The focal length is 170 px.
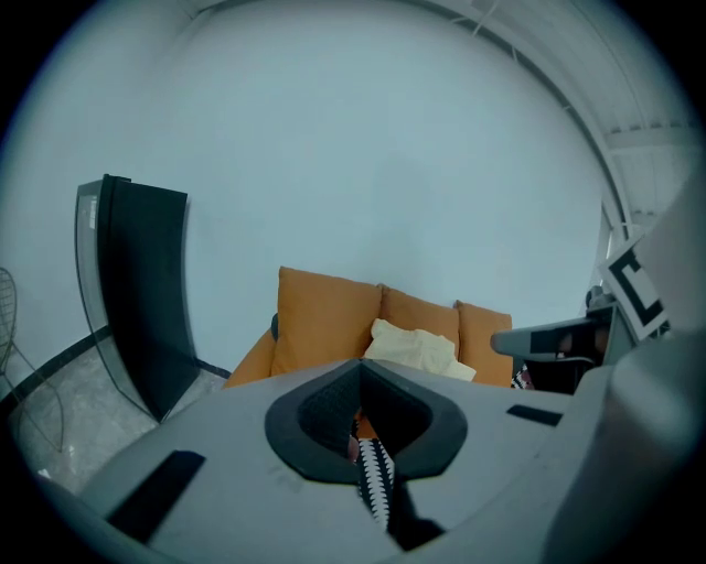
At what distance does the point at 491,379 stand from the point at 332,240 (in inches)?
34.95

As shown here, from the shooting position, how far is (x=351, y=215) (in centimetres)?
59.3

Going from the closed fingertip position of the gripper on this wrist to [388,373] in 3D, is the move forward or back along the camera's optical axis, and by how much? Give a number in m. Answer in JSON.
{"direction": "back", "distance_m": 0.025}

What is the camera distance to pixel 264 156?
1.668 feet

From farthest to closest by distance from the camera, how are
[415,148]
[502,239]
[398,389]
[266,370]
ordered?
[502,239], [415,148], [266,370], [398,389]

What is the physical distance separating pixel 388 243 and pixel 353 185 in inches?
10.15

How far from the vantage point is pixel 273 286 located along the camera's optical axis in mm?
642

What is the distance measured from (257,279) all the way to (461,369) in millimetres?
865

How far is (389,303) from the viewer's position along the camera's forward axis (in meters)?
0.589

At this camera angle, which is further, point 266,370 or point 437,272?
point 437,272

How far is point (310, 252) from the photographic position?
619mm

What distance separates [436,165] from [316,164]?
0.472m

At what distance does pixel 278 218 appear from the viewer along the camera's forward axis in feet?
1.896

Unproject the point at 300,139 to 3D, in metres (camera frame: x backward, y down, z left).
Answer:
(-0.502, -0.537, 0.215)

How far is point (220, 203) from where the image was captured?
1.765 feet

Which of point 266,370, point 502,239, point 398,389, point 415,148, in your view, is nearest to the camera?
point 398,389

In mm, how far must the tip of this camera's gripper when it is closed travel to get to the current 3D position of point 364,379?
18

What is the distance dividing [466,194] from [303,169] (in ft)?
2.187

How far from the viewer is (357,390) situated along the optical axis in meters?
0.096

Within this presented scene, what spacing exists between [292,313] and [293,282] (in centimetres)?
10.5

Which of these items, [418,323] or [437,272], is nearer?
[418,323]

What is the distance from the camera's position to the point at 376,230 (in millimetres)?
613

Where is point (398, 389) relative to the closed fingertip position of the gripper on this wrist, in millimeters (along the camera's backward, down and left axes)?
(40, 0, -12)

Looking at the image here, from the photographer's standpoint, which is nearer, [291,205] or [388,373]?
[388,373]

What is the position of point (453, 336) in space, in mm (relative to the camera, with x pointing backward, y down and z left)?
(-598, 230, -392)

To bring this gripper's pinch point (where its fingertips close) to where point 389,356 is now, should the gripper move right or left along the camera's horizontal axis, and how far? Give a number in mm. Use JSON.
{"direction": "right", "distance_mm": 86}

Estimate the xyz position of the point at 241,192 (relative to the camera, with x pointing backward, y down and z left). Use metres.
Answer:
(-0.537, -0.350, 0.461)
